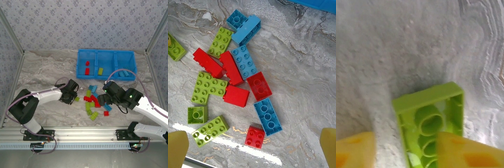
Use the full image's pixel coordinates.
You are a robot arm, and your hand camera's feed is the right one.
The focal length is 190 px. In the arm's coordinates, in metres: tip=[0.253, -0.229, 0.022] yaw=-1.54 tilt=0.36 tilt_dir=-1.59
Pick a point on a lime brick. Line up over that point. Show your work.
Lime brick: at (429, 119)
Where the gripper would land: (405, 142)
Offset right in the picture ≈ 0.012 m
Offset up in the picture ≈ 0.012 m
Picture right, in the arm's axes = (cos(yaw), sin(yaw)) = (cos(-1.54), sin(-1.54)) = (0.031, -1.000)
Picture up, in the arm's axes = (-sin(yaw), cos(yaw)) = (1.000, 0.031)
Move = offset right × picture right + offset up × picture up = 0.012 × (0.031, -1.000) + 0.012 × (1.000, 0.031) = (0.012, -0.012) m
Target = tip + move = (0.253, -0.229) + (0.012, -0.012) = (0.265, -0.241) m
Distance to move = √(0.012² + (-0.012)²) = 0.017 m
Already lined up (within 0.02 m)? 0.017 < 0.02, so yes
